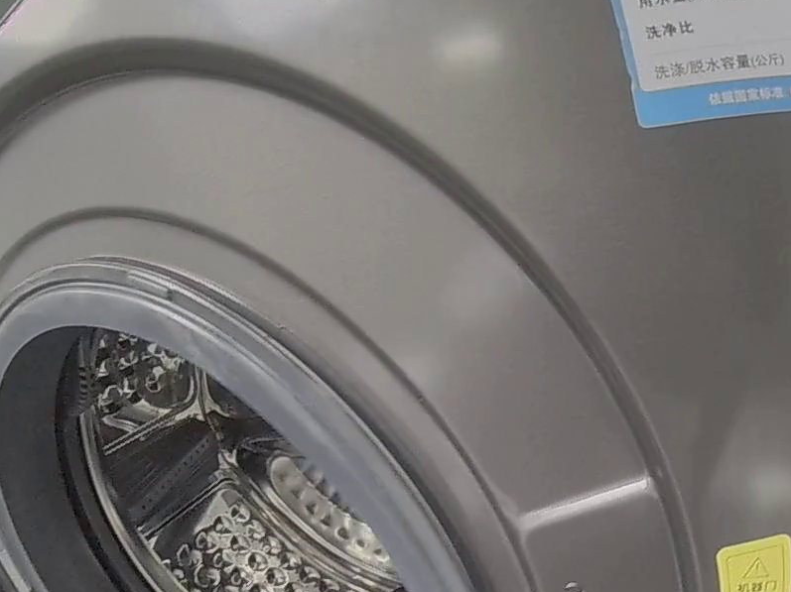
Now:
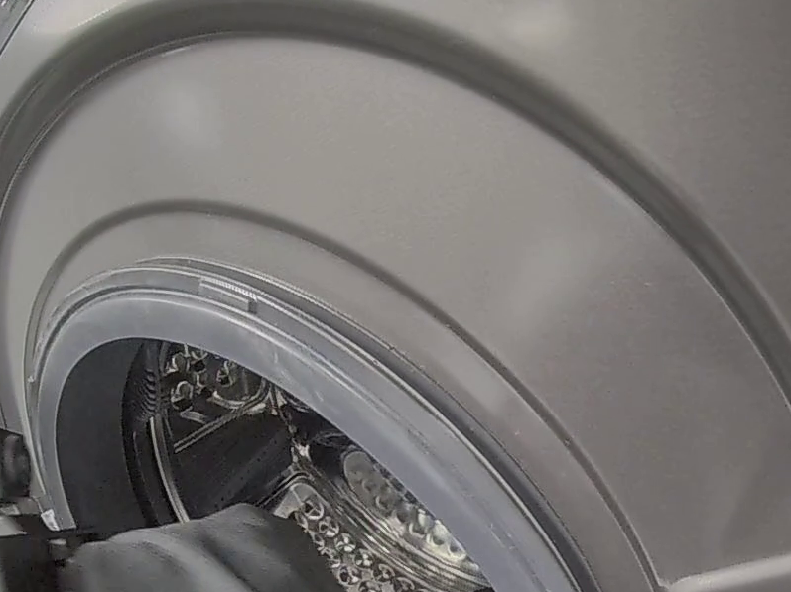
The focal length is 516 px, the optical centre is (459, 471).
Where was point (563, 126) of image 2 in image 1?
[403, 151]
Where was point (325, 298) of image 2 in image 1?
[230, 290]
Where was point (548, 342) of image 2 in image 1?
[401, 320]
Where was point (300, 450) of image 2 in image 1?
[227, 456]
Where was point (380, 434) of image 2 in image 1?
[272, 398]
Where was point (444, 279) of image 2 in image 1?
[322, 271]
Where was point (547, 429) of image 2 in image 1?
[406, 393]
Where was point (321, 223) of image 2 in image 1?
[228, 228]
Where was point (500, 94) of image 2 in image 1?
[359, 127]
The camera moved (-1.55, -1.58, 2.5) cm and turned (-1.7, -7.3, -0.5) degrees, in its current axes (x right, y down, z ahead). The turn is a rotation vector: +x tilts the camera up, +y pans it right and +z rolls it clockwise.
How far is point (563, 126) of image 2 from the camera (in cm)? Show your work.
In image 1: (403, 151)
Lens distortion: too large to triangulate
Depth by eye ≈ 7.3 cm
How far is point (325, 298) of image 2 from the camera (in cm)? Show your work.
In image 1: (230, 290)
Lens distortion: too large to triangulate
Depth by eye ≈ 11.6 cm
